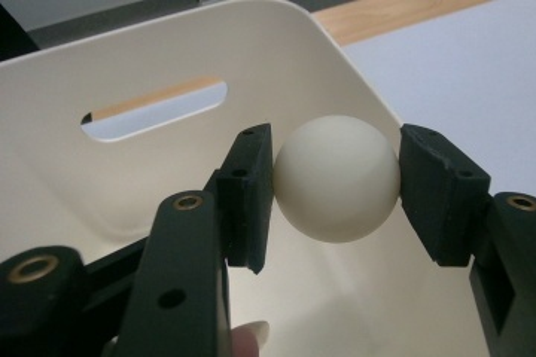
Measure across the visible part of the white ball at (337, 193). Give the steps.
Physical size ≈ 4.5 cm
Edges: (337, 116), (337, 241)
Size in pixels = 241 - 116 = 125 px
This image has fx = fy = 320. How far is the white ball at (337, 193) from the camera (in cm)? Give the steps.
Depth = focal length * physical size / size in pixels = 320 * 4.5 / 125 = 11.5 cm
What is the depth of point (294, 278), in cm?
23.5
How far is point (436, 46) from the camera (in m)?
0.36
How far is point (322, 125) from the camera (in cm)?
11.7
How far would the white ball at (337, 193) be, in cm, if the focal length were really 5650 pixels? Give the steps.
Depth = focal length * physical size / size in pixels = 5650 * 4.5 / 125 = 203.4 cm
